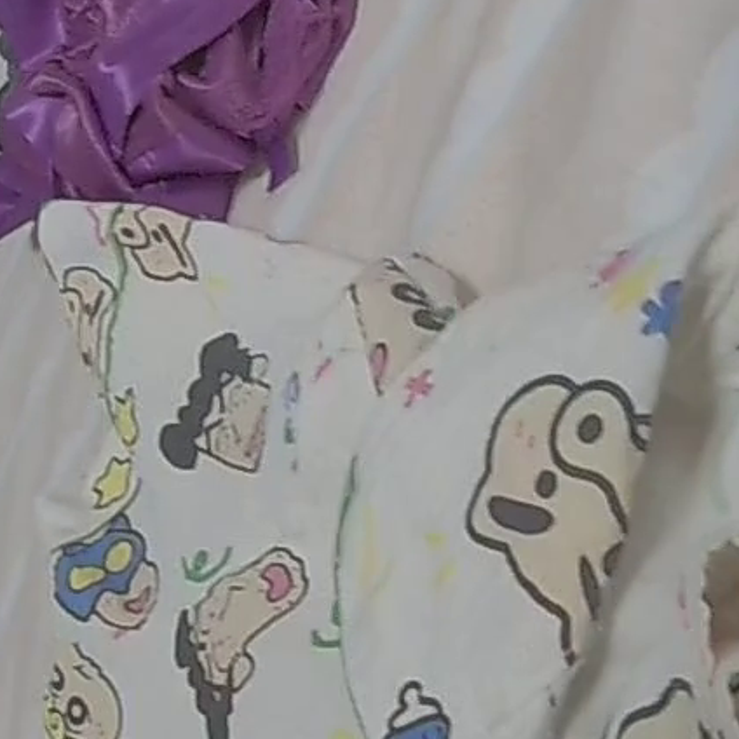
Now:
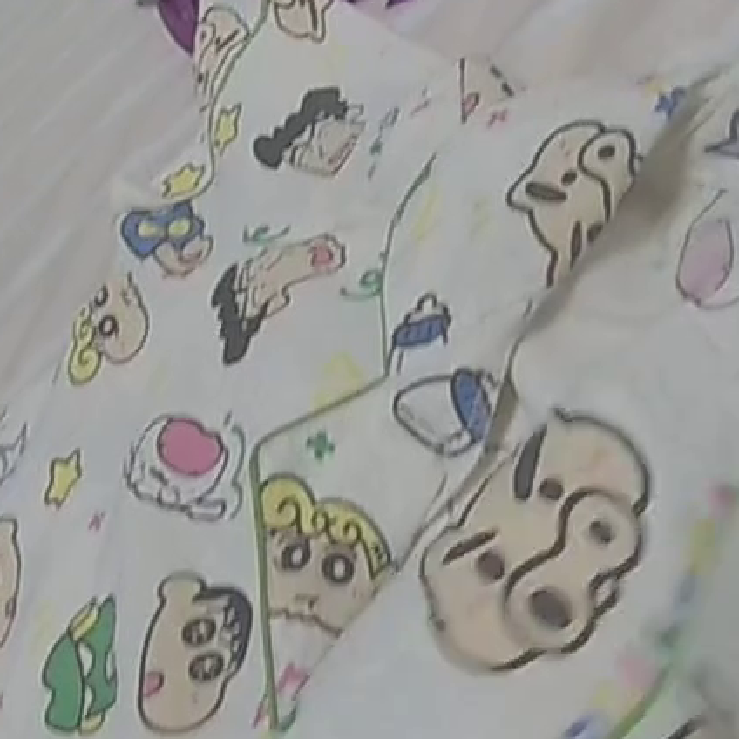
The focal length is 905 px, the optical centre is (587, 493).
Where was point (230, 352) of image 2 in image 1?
[214, 735]
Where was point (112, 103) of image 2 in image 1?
[32, 381]
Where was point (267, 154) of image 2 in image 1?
[178, 450]
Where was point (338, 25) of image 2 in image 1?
[208, 252]
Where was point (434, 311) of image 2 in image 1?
[425, 710]
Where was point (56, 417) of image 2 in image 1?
out of view
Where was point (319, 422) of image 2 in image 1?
out of view
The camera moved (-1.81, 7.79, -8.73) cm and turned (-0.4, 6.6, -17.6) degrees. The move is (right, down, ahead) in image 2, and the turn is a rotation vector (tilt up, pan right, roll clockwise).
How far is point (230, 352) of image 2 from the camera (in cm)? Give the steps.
Same point in image 1: (214, 735)
Lens distortion: too large to triangulate
Depth: about 31.5 cm
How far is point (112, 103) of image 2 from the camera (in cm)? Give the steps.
Same point in image 1: (32, 381)
Lens distortion: too large to triangulate
Depth: about 46.4 cm
